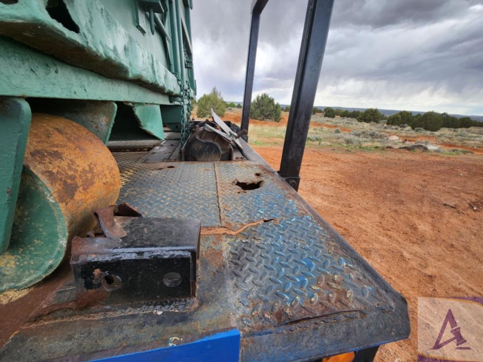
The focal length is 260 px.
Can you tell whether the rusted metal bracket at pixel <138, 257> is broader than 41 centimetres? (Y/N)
N
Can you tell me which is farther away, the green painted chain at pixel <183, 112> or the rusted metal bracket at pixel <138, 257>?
Farther: the green painted chain
